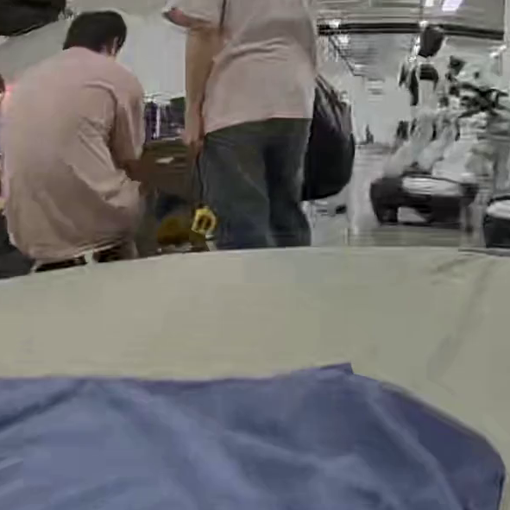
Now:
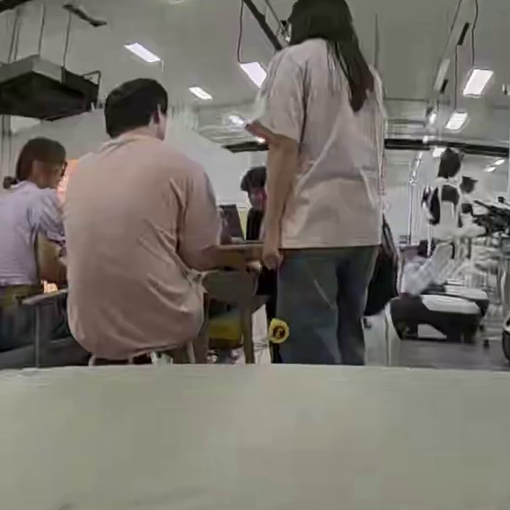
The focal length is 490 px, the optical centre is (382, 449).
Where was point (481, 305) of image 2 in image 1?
[469, 188]
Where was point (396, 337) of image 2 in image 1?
[373, 222]
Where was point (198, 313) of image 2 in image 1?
[136, 208]
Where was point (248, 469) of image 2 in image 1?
[91, 359]
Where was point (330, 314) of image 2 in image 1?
[260, 198]
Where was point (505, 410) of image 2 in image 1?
[396, 284]
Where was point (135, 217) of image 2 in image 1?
[60, 123]
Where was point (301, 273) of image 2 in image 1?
[224, 158]
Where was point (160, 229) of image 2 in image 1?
[87, 131]
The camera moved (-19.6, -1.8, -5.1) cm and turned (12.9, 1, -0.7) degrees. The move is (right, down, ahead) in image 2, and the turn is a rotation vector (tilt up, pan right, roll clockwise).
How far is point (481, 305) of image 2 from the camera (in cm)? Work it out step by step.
Match in image 1: (469, 188)
Lens distortion: too large to triangulate
Depth by eye ≈ 389.7 cm
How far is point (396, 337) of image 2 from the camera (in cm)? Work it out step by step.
Match in image 1: (373, 222)
Lens distortion: too large to triangulate
Depth by eye ≈ 383.9 cm
